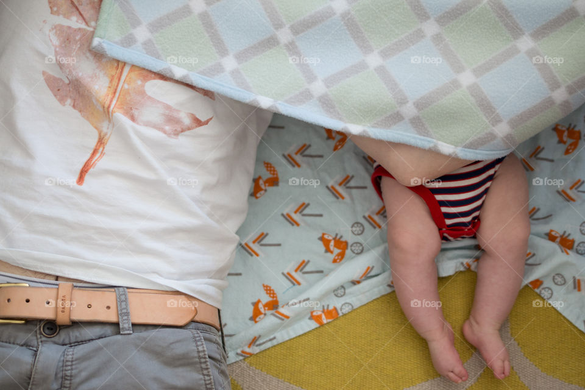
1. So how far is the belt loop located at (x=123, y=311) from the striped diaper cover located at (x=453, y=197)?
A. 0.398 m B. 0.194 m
A. 0.398 m
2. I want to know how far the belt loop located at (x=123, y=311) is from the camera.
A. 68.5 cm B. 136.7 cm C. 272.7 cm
A. 68.5 cm
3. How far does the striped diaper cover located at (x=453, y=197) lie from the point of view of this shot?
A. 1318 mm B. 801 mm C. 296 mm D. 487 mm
B. 801 mm
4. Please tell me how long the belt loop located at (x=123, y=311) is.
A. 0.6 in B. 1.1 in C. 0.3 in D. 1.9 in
D. 1.9 in
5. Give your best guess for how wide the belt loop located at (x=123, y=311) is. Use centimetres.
1.2 cm
